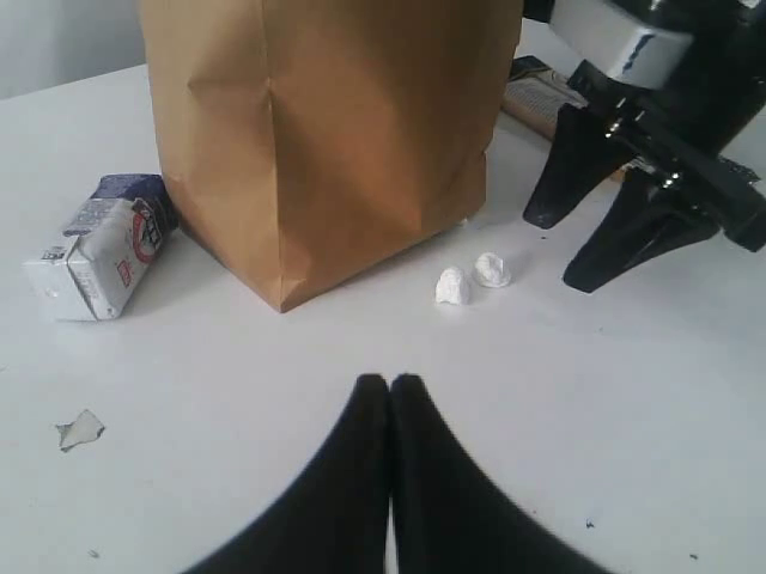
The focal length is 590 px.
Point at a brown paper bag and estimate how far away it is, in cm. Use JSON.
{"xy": [324, 133], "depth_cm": 31.4}
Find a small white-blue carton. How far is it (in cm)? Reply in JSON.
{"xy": [101, 246], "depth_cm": 34.4}
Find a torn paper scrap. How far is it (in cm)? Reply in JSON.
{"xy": [78, 428], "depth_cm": 30.1}
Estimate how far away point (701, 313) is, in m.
0.369
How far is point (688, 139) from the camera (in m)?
0.268
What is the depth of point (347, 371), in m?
0.331
